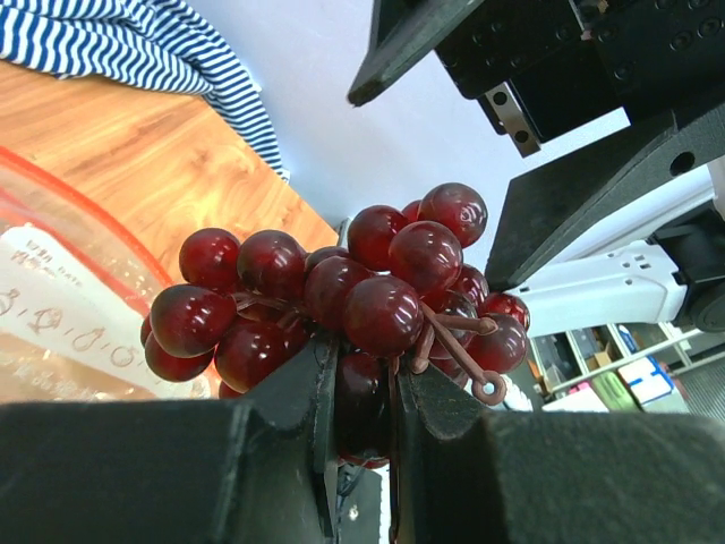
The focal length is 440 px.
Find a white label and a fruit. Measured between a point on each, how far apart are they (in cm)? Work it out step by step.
White label: at (57, 306), depth ~ 19.0 cm
Fruit: at (454, 204), depth ~ 11.2 cm
Difference across the image ~ 16.0 cm
Depth difference = 19.0 - 11.2 = 7.8 cm
Straight-line distance = sqrt(difference across the image**2 + depth difference**2) = sqrt(16.0**2 + 7.8**2) = 17.8 cm
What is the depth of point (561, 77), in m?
0.18
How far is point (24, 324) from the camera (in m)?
0.18
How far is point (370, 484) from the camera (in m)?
0.43
